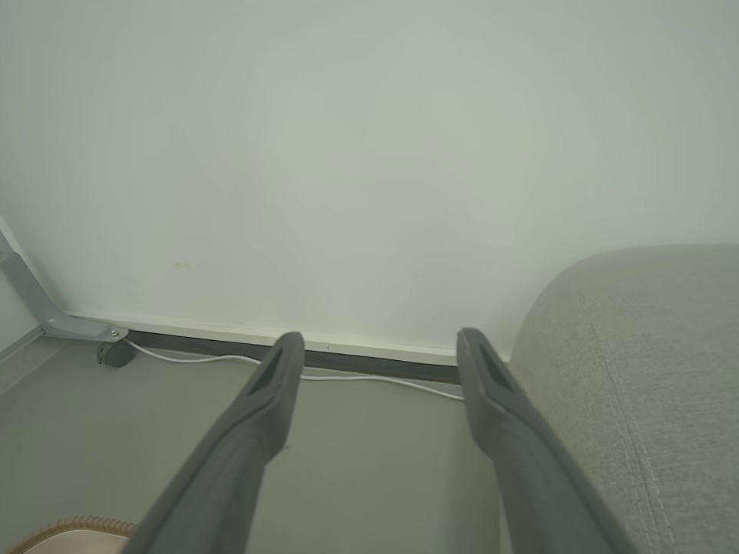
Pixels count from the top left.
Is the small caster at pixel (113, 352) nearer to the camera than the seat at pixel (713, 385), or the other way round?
the seat
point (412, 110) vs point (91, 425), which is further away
point (91, 425)
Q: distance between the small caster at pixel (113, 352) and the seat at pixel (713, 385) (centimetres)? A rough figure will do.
93 centimetres
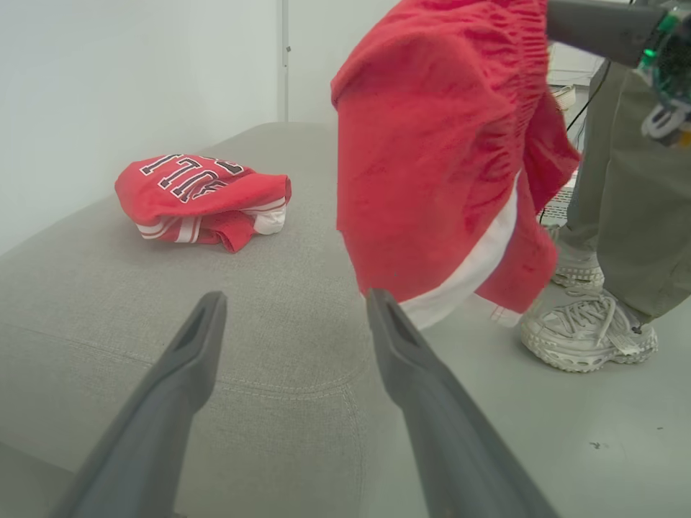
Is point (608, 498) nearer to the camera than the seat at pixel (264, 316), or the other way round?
the seat at pixel (264, 316)
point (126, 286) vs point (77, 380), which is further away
point (126, 286)
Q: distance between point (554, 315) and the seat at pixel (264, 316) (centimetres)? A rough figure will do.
68 centimetres
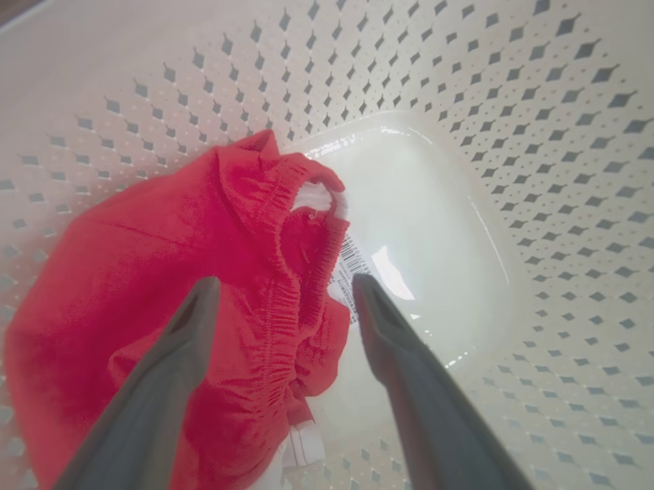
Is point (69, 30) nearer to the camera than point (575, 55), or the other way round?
point (69, 30)
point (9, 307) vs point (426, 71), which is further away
point (426, 71)
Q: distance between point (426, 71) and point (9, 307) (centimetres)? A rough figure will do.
25 centimetres
